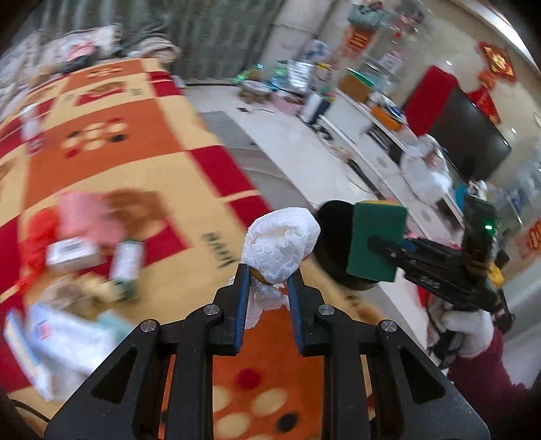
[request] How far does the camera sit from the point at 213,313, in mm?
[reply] About 75 mm from the camera.
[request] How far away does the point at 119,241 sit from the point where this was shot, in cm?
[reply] Roughly 20.8 cm from the viewpoint.
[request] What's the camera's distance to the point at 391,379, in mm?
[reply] It's about 42 mm away.
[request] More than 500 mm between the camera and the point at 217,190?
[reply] No.
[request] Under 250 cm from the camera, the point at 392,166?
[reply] Yes.
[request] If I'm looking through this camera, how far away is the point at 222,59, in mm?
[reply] 1668 mm or so.
